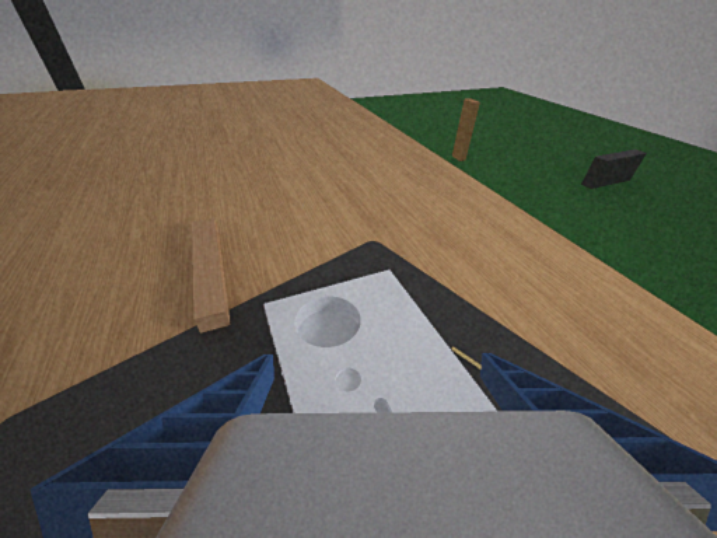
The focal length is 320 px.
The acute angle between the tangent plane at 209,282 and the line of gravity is 90 deg.
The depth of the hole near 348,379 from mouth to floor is 0.4 centimetres.
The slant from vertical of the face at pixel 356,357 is 90 deg.
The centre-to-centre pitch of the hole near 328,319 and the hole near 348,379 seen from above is 5.6 centimetres.
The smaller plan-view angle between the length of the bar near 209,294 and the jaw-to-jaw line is 69 deg.
